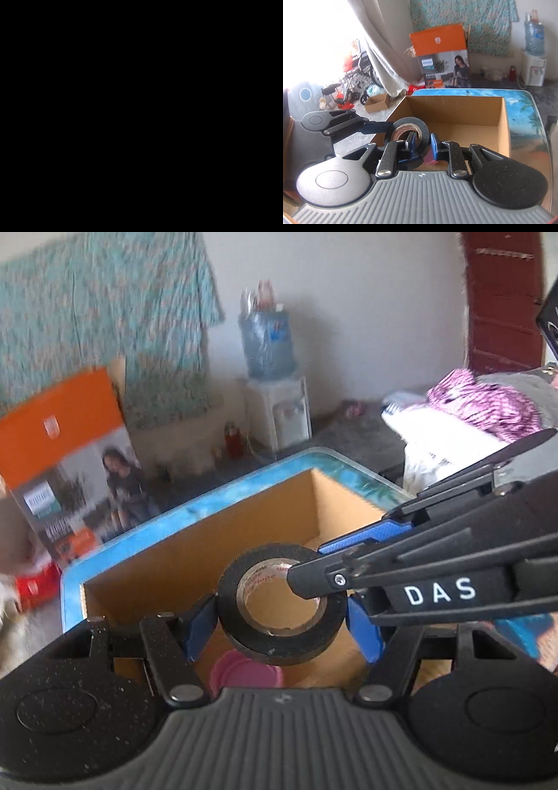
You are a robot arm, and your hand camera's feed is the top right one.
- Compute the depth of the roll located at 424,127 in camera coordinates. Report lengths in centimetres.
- The roll located at 424,127 sits about 16.2 centimetres away.
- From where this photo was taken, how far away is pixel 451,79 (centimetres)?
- I'd say 118.5 centimetres.
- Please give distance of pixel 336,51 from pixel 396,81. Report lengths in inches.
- It's about 58.4 inches.
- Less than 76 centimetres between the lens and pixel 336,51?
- nope
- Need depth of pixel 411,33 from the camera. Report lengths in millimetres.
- Approximately 1616 millimetres.
